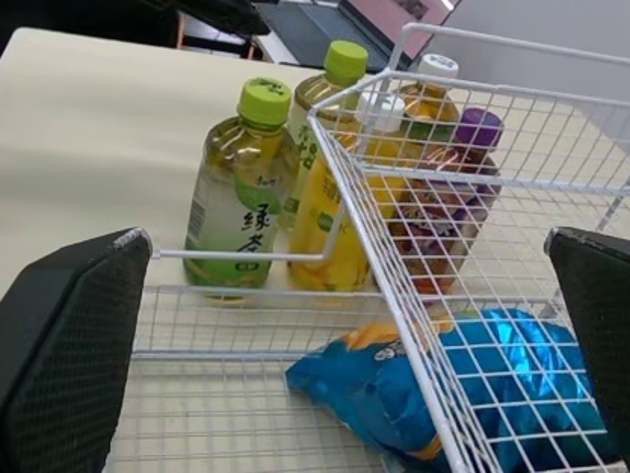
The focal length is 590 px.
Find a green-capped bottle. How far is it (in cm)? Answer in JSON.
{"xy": [250, 165], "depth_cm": 34.6}
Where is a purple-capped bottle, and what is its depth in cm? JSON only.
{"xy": [441, 215], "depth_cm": 38.1}
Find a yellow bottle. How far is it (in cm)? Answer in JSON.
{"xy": [343, 272], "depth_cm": 39.8}
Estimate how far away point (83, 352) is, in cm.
7.2
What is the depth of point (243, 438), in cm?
31.3
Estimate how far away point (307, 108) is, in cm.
41.9
